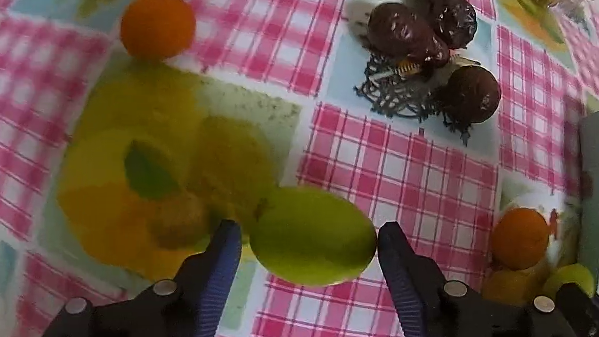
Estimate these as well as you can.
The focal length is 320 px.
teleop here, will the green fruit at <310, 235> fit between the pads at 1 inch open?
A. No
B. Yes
A.

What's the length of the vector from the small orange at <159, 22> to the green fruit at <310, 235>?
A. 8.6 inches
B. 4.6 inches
B.

